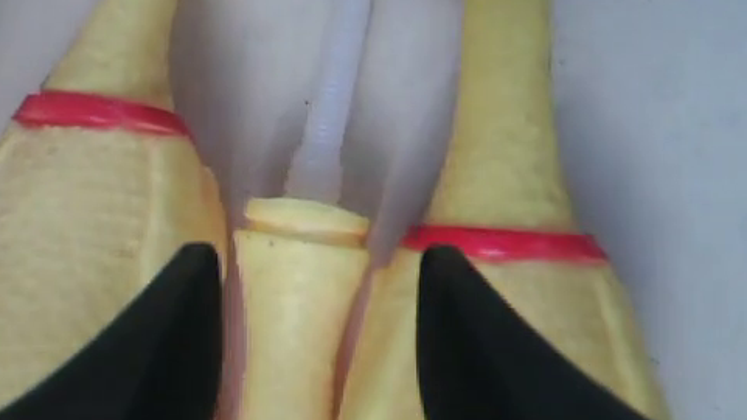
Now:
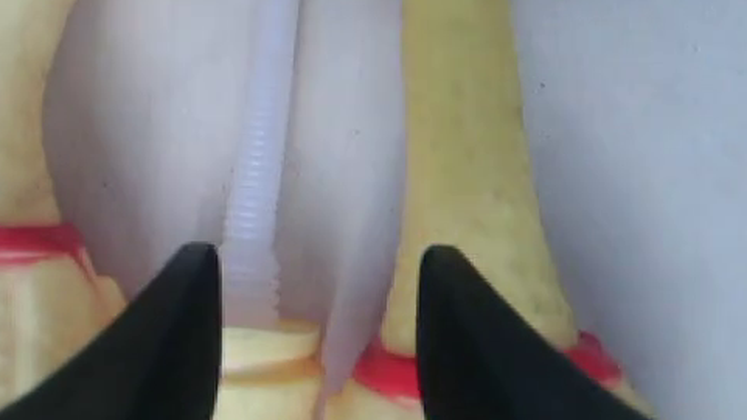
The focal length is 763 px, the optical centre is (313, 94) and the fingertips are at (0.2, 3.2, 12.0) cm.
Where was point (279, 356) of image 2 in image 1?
[340, 228]
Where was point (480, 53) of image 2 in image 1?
[525, 17]
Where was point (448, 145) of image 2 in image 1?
[493, 79]
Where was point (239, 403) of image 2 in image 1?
[307, 256]
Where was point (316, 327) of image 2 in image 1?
[368, 217]
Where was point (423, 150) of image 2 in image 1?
[472, 81]
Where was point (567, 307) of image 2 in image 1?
[571, 204]
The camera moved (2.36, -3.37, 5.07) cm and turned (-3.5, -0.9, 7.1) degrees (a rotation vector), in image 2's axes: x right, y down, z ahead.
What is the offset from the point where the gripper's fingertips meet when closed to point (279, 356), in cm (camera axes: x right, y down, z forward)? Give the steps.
Same point in image 1: (340, 228)
Lens distortion: small
Corrected for the turn = (340, 228) rotated by (3.5, 0.9, -7.1) degrees = (365, 176)
Shift in y = 176 − 356 = -180 px
Pixels from centre = 176 − 94 = 82 px
Depth = (focal length × move down − pixels from centre × move ahead) ÷ shift = (763 × (-3.37) − 82 × 5.07) ÷ (-180) = (-2571.31 − 415.74) ÷ (-180) = -2987.05 ÷ (-180) = 16.6 cm
Right of the camera = (x − centre x) × depth ÷ focal length = (279 − 313) × 16.6 ÷ 763 = -0.7 cm
Down from the camera = (y − centre y) × depth ÷ focal length = (356 − 94) × 16.6 ÷ 763 = 5.7 cm
From the fingertips = (right, down, depth) − fingertips = (-0.7, 5.7, 16.6) − (0.2, 3.2, 12.0) = (-0.9, 2.5, 4.6) cm
Is that point where the fingertips would close? no
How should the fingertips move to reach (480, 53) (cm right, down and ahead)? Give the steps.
Same point in image 1: (525, 17)
Lens distortion: small
Corrected for the turn = (525, 17) rotated by (3.5, 0.9, -7.1) degrees = (526, -58)
Shift in y = -58 − 53 = -111 px
Pixels from centre = -58 − 94 = -152 px
Depth = (focal length × move down − pixels from centre × move ahead) ÷ shift = (763 × (-3.37) − (-152) × 5.07) ÷ (-111) = (-2571.31 − (-770.64)) ÷ (-111) = -1800.67 ÷ (-111) = 16.2 cm
Right of the camera = (x − centre x) × depth ÷ focal length = (480 − 313) × 16.2 ÷ 763 = 3.5 cm
Down from the camera = (y − centre y) × depth ÷ focal length = (53 − 94) × 16.2 ÷ 763 = -0.9 cm
From the fingertips = (right, down, depth) − fingertips = (3.5, -0.9, 16.2) − (0.2, 3.2, 12.0) = (3.3, -4.1, 4.2) cm
Is that point where the fingertips would close? no
